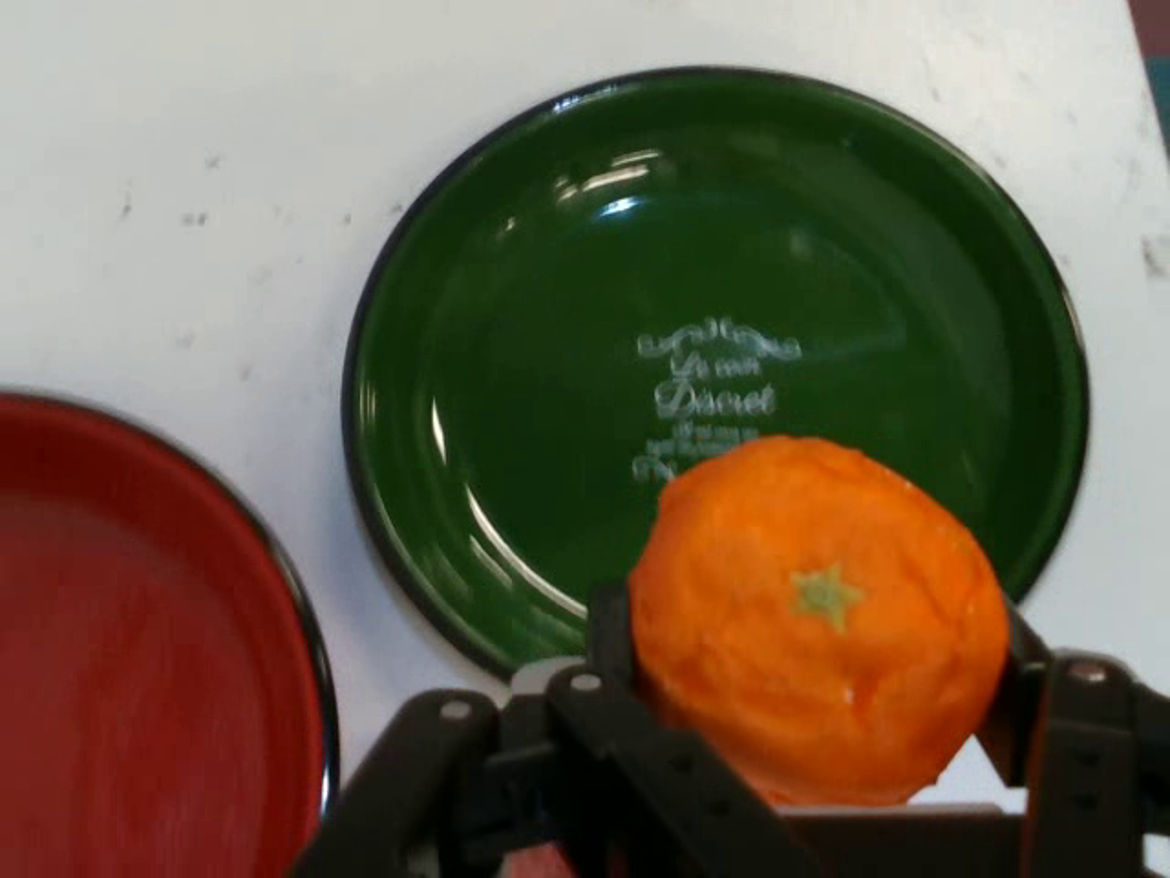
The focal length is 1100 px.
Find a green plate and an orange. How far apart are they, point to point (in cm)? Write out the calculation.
Green plate: pixel (677, 266), depth ≈ 38.2 cm
Orange: pixel (818, 611), depth ≈ 14.6 cm
Offset across the image ≈ 8.2 cm
Depth offset = 38.2 - 14.6 = 23.6 cm
Straight-line distance = √(offset across the image² + depth offset²) = √(8.2² + 23.6²) = 25.0 cm
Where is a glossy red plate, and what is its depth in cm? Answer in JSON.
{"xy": [169, 730], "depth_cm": 33.3}
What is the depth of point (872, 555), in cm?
15.1
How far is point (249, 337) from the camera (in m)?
0.39
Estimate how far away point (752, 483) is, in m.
0.16
